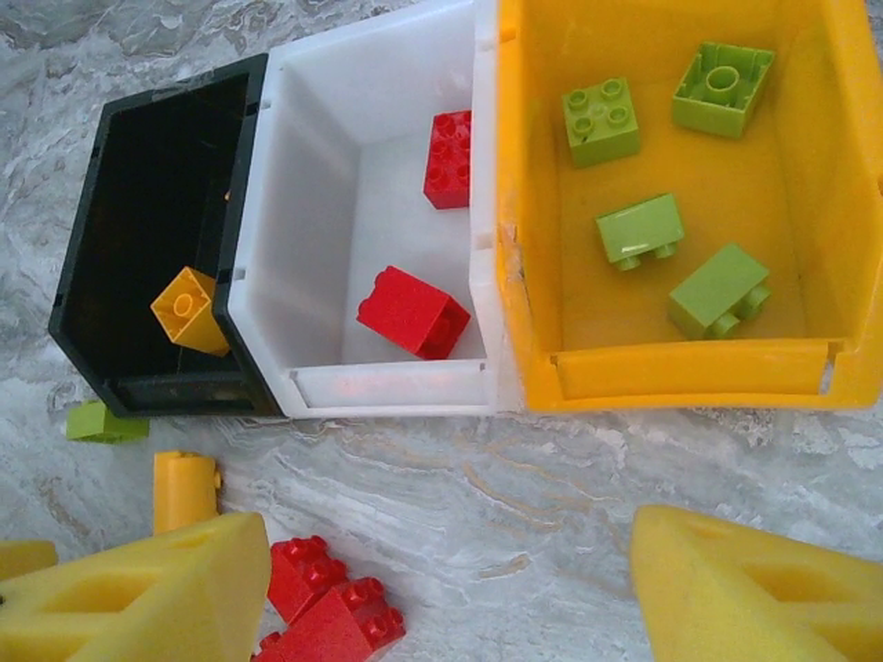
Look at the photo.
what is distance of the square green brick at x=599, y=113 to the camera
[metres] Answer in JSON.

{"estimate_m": 0.256}

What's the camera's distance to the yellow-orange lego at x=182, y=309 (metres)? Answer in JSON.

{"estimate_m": 0.302}

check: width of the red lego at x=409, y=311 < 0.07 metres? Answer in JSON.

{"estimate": true}

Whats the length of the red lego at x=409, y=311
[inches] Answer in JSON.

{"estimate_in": 1.9}

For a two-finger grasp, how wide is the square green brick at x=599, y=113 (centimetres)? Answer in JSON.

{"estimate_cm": 3.0}

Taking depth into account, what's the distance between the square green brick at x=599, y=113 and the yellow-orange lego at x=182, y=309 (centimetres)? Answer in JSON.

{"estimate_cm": 24.4}

